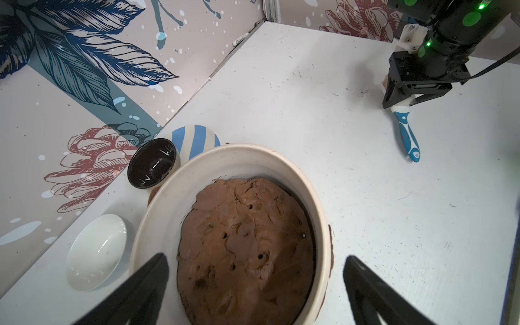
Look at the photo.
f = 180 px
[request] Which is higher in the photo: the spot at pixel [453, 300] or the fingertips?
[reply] The fingertips are higher in the photo.
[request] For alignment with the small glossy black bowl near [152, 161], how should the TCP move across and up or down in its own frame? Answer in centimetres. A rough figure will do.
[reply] Move 24 cm left and 11 cm down.
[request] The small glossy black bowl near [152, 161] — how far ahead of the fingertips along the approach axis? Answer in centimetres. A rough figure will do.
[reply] I'd say 31 cm.
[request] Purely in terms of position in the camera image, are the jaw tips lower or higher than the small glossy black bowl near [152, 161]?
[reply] The jaw tips are lower in the camera image.
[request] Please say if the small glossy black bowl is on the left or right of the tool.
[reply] Left, no doubt.
